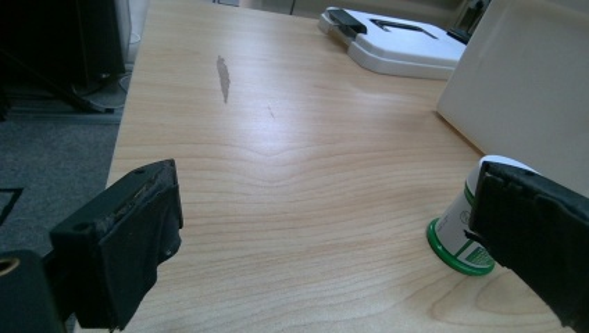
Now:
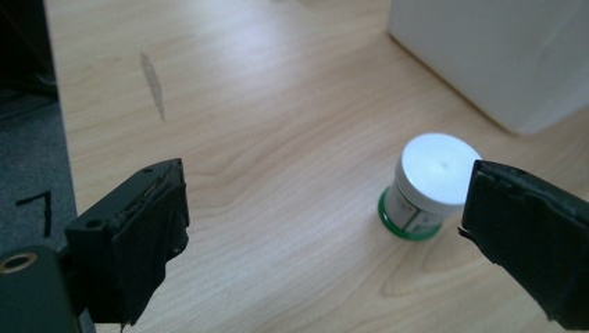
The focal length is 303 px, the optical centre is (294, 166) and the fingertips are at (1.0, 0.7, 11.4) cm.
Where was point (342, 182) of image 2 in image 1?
[390, 201]
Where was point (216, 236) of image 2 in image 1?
[255, 204]
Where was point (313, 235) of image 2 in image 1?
[357, 235]
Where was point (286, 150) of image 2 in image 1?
[338, 160]
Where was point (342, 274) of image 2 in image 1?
[387, 281]
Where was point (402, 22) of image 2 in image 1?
[451, 102]
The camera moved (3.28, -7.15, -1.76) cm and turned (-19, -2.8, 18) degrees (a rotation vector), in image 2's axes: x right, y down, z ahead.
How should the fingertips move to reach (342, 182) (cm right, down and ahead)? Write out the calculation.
Same point in image 1: (390, 201)
Lens distortion: small
With the camera's turn undone = (390, 201) rotated by (19, 2.8, -18) degrees = (400, 65)
Parallax in y = 65 − 182 = -117 px
Pixels from centre = 65 − 166 = -101 px
Depth = (focal length × move down − pixels from centre × move ahead) / parallax = (303 × (-7.15) − (-101) × (-1.76)) / (-117) = (-2166.45 − 177.76) / (-117) = -2344.21 / (-117) = 20.0 cm
Right of the camera = (x − centre x) × depth / focal length = (342 − 294) × 20.0 / 303 = 3.2 cm
Down from the camera = (y − centre y) × depth / focal length = (182 − 166) × 20.0 / 303 = 1.1 cm
From the fingertips = (right, down, depth) − fingertips = (3.2, 1.1, 20.0) − (1.0, 0.7, 11.4) = (2.2, 0.4, 8.6) cm
Between the fingers? no
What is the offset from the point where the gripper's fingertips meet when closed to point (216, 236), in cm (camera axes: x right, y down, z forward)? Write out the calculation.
Same point in image 1: (255, 204)
Lens distortion: small
With the camera's turn undone = (255, 204) rotated by (19, 2.8, -18) degrees = (267, 112)
Parallax in y = 112 − 236 = -124 px
Pixels from centre = 112 − 166 = -54 px
Depth = (focal length × move down − pixels from centre × move ahead) / parallax = (303 × (-7.15) − (-54) × (-1.76)) / (-124) = (-2166.45 − 95.04) / (-124) = -2261.49 / (-124) = 18.2 cm
Right of the camera = (x − centre x) × depth / focal length = (216 − 294) × 18.2 / 303 = -4.7 cm
Down from the camera = (y − centre y) × depth / focal length = (236 − 166) × 18.2 / 303 = 4.2 cm
From the fingertips = (right, down, depth) − fingertips = (-4.7, 4.2, 18.2) − (1.0, 0.7, 11.4) = (-5.7, 3.5, 6.8) cm
Between the fingers? no
